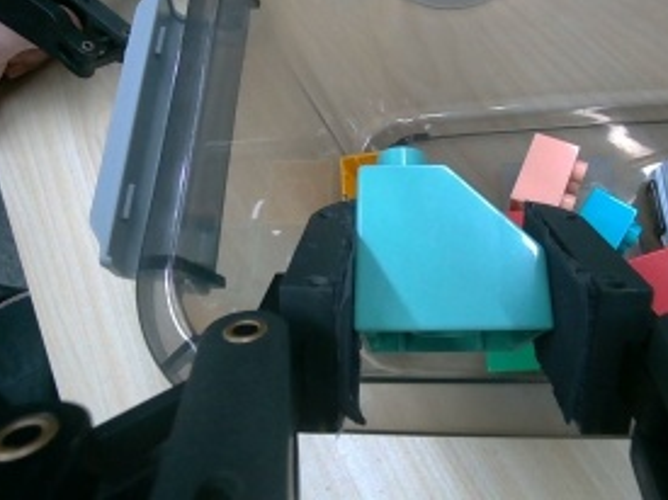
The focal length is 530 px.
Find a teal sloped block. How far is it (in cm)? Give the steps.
Position in the image: (450, 263)
Opposite edges: (358, 250), (540, 250)
Apparent size = 540 - 358 = 182 px
Physical size ≈ 3.1 cm
Depth = focal length * physical size / apparent size = 530 * 3.1 / 182 = 9.0 cm
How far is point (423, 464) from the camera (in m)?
0.215
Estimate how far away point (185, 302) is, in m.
0.123
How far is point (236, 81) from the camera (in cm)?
16.3
